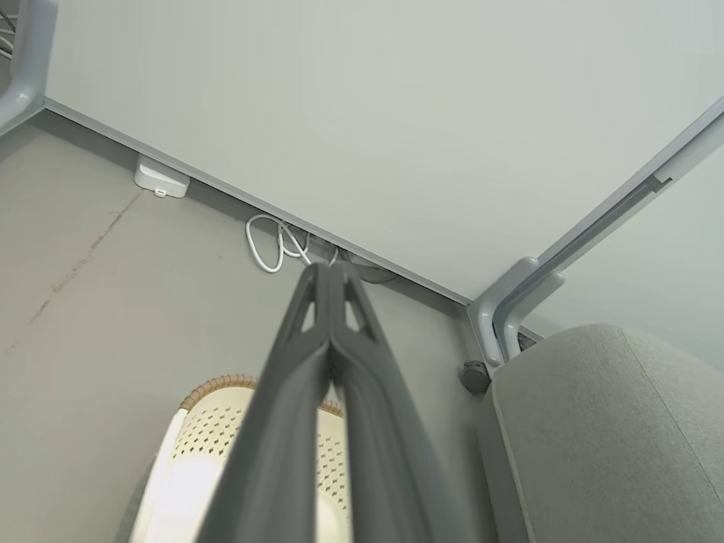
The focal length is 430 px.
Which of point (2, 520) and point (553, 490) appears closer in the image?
point (2, 520)

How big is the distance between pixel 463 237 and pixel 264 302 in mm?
405

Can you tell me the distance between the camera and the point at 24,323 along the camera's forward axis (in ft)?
1.613

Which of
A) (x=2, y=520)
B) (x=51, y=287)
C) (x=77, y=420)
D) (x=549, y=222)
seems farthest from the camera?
(x=549, y=222)

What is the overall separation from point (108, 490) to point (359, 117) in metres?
0.599

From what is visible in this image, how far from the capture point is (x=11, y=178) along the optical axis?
23.84 inches

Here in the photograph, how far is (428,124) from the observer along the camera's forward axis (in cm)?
69.3

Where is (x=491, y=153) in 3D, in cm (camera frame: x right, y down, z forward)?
(22.2, -20.2, 73.0)

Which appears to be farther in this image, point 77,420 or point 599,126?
point 599,126

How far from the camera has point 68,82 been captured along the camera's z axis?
63.3 cm

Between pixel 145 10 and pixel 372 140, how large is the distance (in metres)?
0.388

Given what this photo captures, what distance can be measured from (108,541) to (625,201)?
0.925m

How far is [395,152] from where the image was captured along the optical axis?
0.727 meters

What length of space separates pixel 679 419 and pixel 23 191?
92.5cm

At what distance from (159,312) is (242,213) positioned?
31.0cm

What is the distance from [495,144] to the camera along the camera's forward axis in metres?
0.719

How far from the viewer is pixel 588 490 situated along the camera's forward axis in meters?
0.521

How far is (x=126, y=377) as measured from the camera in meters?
0.524

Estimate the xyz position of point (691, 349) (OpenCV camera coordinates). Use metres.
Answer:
(0.806, 0.190, 1.073)

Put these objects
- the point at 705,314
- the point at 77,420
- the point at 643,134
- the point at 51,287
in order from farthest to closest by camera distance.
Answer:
the point at 705,314
the point at 643,134
the point at 51,287
the point at 77,420

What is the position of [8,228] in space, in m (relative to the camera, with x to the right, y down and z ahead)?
(-0.488, -0.058, 0.554)

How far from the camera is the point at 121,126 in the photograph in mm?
683

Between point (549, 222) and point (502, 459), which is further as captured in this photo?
point (549, 222)
